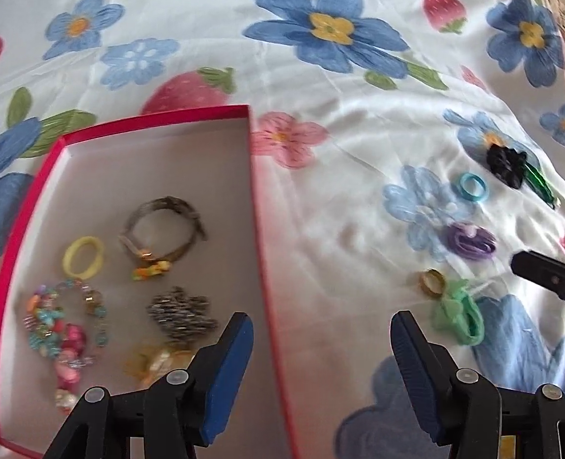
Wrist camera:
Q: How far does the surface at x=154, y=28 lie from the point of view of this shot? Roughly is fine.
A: ~365 millimetres
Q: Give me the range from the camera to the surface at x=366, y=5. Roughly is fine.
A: ~450 millimetres
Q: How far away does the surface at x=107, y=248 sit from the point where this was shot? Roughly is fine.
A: ~206 millimetres
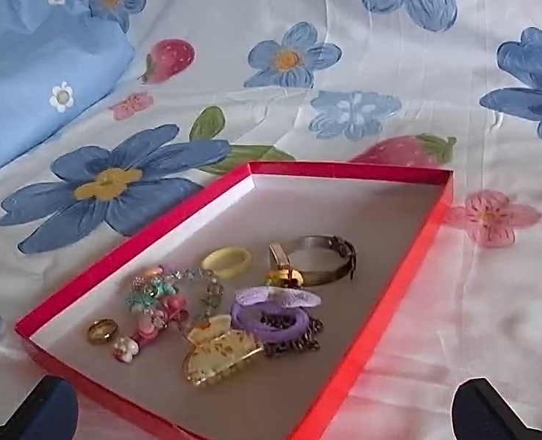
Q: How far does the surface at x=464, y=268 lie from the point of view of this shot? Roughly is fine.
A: ~283 millimetres
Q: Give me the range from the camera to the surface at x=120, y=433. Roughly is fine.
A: ~197 millimetres
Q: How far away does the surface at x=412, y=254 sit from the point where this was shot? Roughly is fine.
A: ~264 millimetres
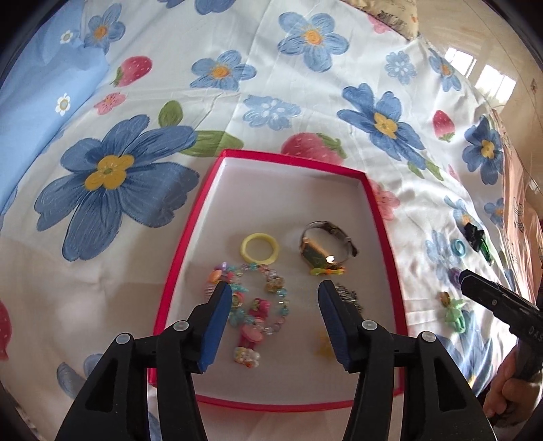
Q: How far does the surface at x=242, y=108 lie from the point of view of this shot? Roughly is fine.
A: ~350 millimetres
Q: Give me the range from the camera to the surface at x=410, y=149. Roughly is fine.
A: ~443 millimetres
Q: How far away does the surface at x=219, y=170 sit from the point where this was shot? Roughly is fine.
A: ~268 millimetres
